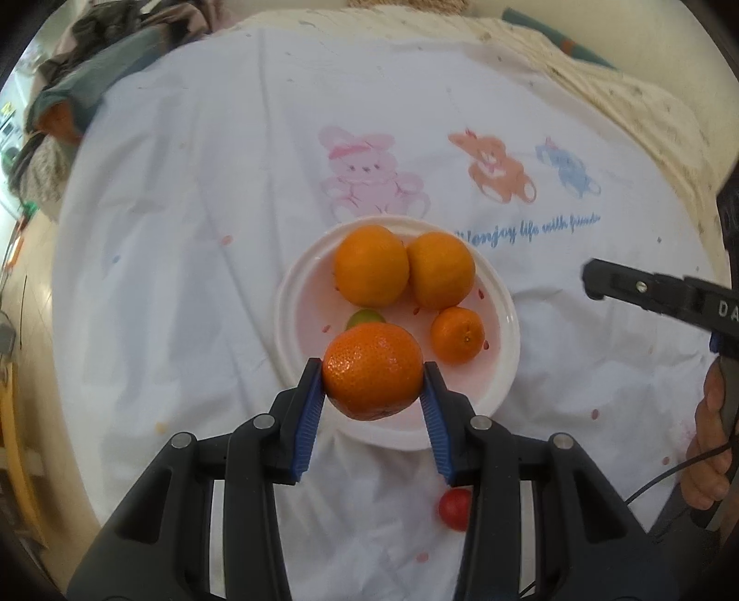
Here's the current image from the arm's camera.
far object the spot at pixel [378, 298] vs the spot at pixel [549, 139]: the spot at pixel [549, 139]
range delta the spot at pixel [453, 186] minus the spot at pixel [213, 417]: 13 cm
the white-rimmed pink plate at [506, 318] camera distance: 23 cm
point-to-point distance the white-rimmed pink plate at [506, 318]–the spot at pixel [442, 146]: 23 cm
depth to the spot at pixel [313, 371]: 11 cm
line length the spot at pixel [549, 139] to the spot at pixel [453, 186]: 28 cm
